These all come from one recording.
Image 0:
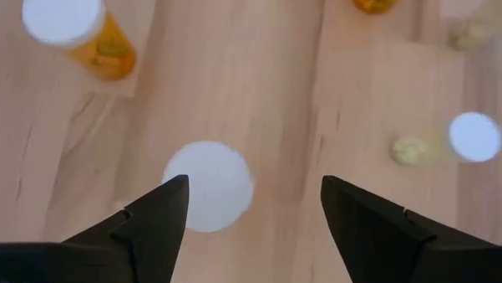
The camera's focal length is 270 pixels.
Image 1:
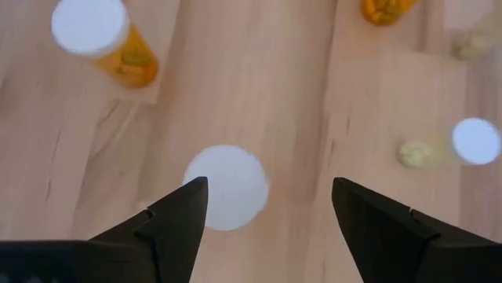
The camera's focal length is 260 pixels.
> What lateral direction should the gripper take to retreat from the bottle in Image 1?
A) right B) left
A
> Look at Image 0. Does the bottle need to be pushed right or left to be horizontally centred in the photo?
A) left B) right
B
